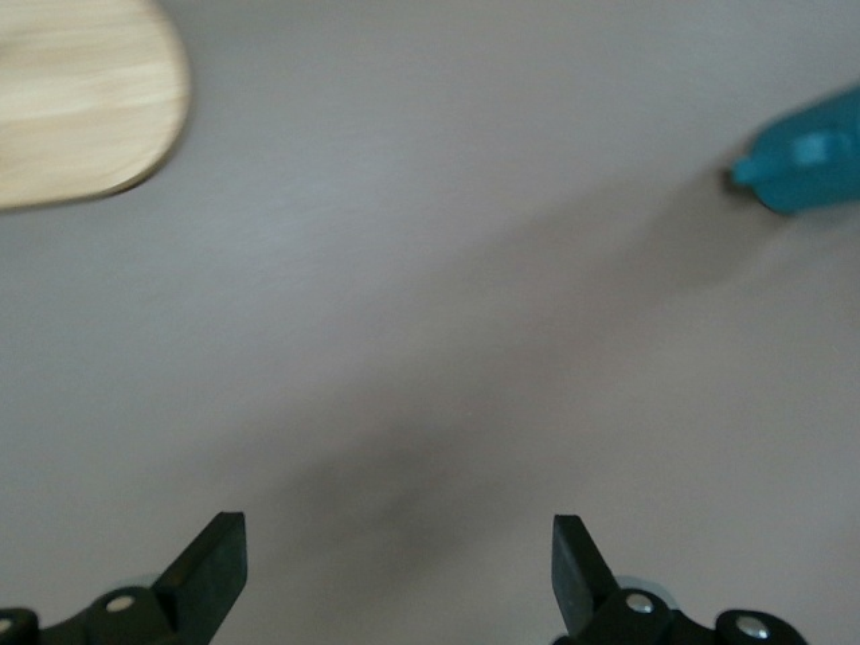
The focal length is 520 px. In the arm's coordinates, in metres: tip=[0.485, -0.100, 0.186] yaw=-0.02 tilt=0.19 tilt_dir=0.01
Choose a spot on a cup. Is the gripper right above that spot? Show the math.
Cup: pixel (806, 168)
Spot straight below the gripper: (365, 398)
Error right in the image ≈ 0.289 m
Error up in the image ≈ 0.146 m
Image right, in the arm's axes = (cos(yaw), sin(yaw)) = (cos(-0.02), sin(-0.02)) = (1.000, -0.020)
Image up, in the arm's axes = (-sin(yaw), cos(yaw)) = (0.020, 1.000)
Move = error right × image right + error up × image up = 0.289 × (1.000, -0.020) + 0.146 × (0.020, 1.000) = (0.292, 0.140) m
New position = tip + move = (0.485, -0.100) + (0.292, 0.140) = (0.777, 0.040) m
Length of the move = √(0.292² + 0.140²) = 0.324 m
Lined up (within 0.02 m)? 0.324 ≥ 0.02, so no
